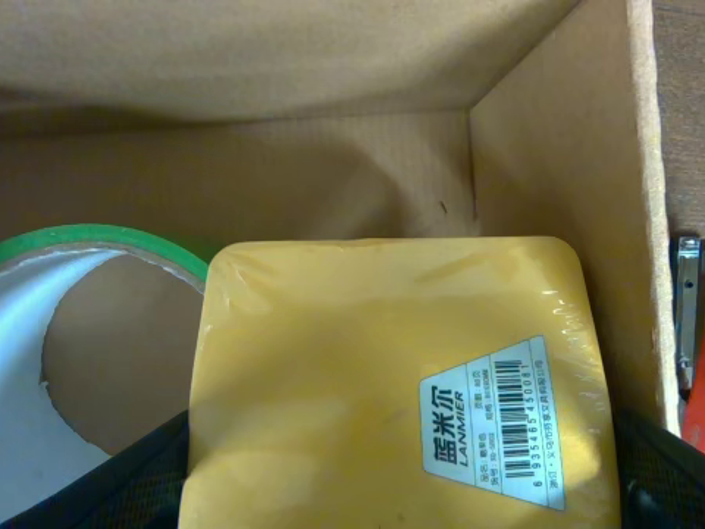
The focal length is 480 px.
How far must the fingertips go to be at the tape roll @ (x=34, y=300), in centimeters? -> The gap from the gripper tips to the tape roll @ (x=34, y=300) is around 12.4 cm.
